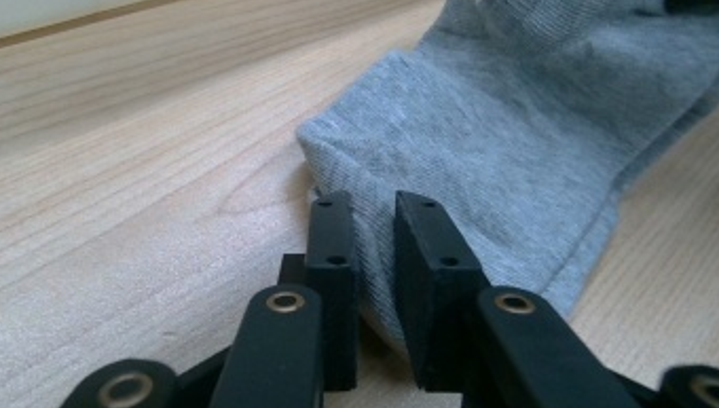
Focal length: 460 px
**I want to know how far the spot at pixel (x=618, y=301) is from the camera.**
~134 mm

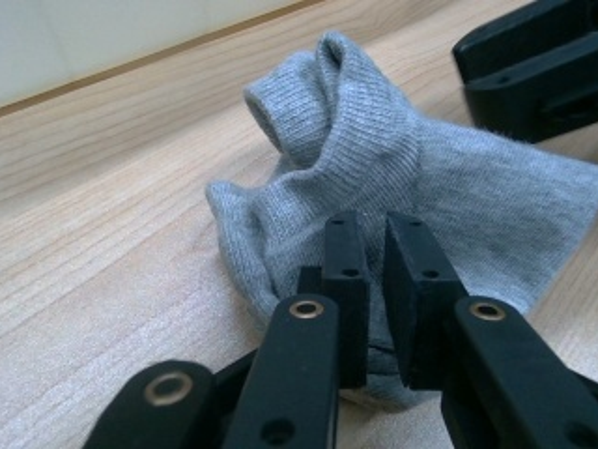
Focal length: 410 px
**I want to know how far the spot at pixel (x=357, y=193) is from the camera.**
~92 mm

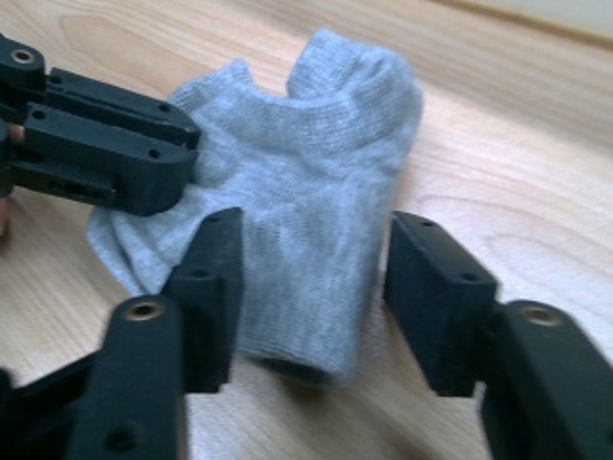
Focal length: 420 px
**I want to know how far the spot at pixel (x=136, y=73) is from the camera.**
~172 mm

